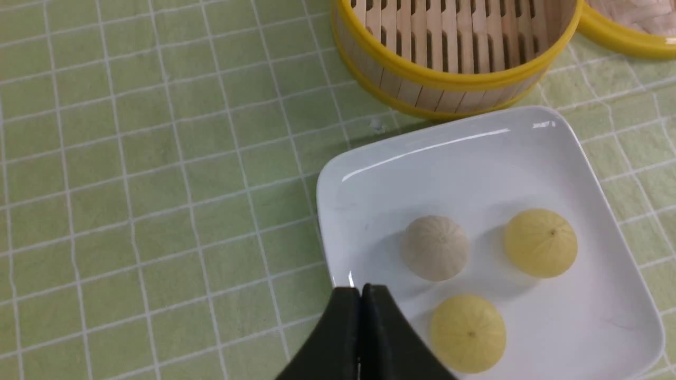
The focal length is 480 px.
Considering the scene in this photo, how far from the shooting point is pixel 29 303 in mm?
377

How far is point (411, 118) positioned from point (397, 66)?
68 mm

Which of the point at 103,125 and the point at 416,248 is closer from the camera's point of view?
the point at 416,248

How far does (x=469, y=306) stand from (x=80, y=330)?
300 millimetres

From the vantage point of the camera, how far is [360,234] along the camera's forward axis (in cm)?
40.4

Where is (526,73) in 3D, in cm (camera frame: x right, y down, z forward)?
(15.3, -10.2, 39.7)

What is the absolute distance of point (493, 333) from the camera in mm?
352

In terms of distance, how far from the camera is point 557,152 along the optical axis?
42.6cm

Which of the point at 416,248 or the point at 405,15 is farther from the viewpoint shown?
the point at 405,15

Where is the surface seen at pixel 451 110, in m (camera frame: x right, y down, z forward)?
(0.099, -0.077, 0.429)

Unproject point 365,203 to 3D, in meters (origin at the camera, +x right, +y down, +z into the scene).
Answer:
(0.021, 0.006, 0.412)

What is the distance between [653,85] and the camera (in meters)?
0.471

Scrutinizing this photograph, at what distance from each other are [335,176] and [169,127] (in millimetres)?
159

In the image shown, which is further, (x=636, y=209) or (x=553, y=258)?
(x=636, y=209)

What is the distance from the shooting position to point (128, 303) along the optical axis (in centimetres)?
38.0

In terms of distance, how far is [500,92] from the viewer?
16.01 inches

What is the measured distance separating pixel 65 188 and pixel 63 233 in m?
0.040

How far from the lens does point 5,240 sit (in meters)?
0.393

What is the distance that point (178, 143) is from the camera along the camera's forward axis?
1.406ft

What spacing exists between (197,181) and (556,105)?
1.124ft

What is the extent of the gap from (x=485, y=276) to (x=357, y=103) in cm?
19.4
